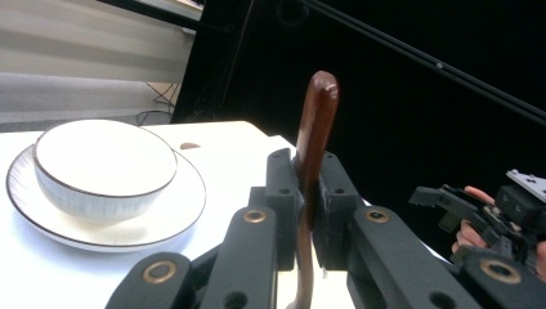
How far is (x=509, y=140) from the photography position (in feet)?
3.332

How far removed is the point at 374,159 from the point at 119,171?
1156 millimetres

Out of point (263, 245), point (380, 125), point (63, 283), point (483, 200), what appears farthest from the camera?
point (380, 125)

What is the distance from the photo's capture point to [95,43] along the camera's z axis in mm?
1327

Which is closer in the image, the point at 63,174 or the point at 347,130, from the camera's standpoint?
the point at 63,174

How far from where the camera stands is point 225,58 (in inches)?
57.46

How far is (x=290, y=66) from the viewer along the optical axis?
1450mm

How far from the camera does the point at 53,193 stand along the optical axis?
21.6 cm

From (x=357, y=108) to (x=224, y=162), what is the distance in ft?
3.162

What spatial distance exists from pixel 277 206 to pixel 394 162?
1.264 metres

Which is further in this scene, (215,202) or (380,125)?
(380,125)

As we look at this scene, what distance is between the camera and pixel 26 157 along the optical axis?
259 mm

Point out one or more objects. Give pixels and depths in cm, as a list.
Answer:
- spoon handle [314,135]: 8.1 cm

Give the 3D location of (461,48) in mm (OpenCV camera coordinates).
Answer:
(714, -404, 1050)

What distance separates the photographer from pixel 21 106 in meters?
1.345

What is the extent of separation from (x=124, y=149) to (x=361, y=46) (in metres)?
1.195

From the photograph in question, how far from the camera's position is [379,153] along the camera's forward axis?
125.4 cm

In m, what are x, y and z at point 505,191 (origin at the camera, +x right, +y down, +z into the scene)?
(0.284, 0.044, 0.339)
